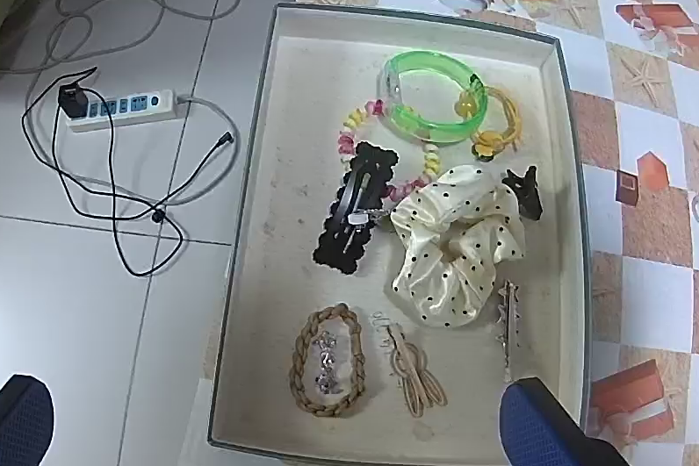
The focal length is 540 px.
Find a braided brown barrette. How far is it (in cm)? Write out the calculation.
Position in the image: (326, 361)
Edges: (324, 309), (329, 416)
Size in pixels = √((329 - 324)² + (416 - 309)²) = 107 px
Real size ≈ 6.2 cm
Depth = focal length × real size / size in pixels = 540 × 6.2 / 107 = 31.3 cm
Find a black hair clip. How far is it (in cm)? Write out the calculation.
Position in the image: (352, 208)
Edges: (333, 269), (380, 147)
Size in pixels = √((380 - 333)² + (269 - 147)²) = 131 px
Real size ≈ 8.1 cm
Depth = focal length × real size / size in pixels = 540 × 8.1 / 131 = 33.4 cm
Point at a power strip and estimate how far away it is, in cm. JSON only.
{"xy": [119, 106], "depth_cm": 102.0}
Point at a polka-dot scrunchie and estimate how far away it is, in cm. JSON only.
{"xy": [455, 254], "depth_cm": 30.2}
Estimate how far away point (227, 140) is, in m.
1.016
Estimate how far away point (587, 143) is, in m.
0.350
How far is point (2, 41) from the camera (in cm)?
114.1
